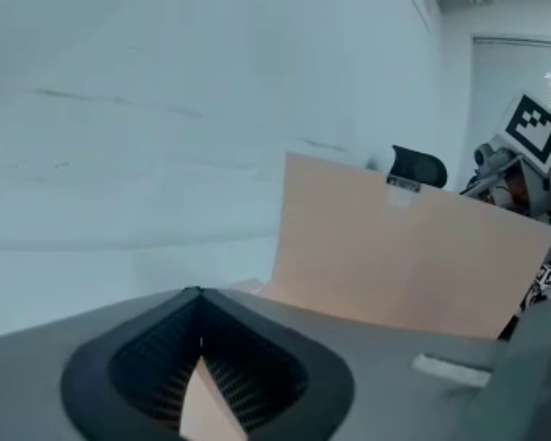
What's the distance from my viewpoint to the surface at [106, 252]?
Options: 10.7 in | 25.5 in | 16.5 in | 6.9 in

16.5 in

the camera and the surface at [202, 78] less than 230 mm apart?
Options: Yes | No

No

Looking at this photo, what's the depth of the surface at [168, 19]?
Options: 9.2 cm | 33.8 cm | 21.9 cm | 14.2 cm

33.8 cm

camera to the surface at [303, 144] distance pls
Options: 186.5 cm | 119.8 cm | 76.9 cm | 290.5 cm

76.9 cm

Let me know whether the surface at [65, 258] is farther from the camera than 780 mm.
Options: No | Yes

No

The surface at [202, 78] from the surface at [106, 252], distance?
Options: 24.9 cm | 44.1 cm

44.1 cm

